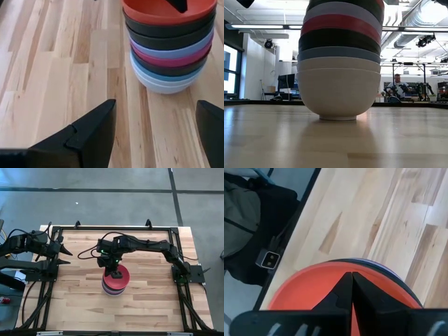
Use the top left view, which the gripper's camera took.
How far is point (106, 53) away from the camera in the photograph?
525 mm

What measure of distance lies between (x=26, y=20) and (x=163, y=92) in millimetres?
457

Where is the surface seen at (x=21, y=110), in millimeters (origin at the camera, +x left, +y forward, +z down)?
(182, 455, 53)

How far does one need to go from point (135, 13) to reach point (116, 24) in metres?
0.32

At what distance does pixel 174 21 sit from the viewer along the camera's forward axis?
0.855ft

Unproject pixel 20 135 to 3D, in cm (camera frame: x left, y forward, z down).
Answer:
(17.3, 42.5, 9.8)

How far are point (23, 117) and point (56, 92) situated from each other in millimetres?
78

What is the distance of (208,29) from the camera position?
284mm

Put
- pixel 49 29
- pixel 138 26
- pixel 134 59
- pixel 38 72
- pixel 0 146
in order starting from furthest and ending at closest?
pixel 49 29, pixel 38 72, pixel 0 146, pixel 134 59, pixel 138 26

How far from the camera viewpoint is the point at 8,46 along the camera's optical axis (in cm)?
55.9

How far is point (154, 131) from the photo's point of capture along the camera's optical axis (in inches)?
15.93

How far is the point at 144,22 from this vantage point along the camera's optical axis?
10.86 inches

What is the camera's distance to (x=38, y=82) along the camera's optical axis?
492 mm

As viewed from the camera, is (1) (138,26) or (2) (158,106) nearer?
(1) (138,26)

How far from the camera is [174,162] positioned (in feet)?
1.22

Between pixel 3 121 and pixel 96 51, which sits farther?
pixel 96 51

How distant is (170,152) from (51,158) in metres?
0.37

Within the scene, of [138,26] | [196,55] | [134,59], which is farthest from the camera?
[134,59]

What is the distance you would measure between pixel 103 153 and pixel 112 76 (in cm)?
40.4

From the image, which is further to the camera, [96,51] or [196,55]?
[96,51]

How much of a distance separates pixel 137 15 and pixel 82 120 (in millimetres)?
222

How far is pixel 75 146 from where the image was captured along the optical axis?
0.06 metres

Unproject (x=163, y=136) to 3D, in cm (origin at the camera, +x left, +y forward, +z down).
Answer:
(-10.1, 39.7, 10.3)
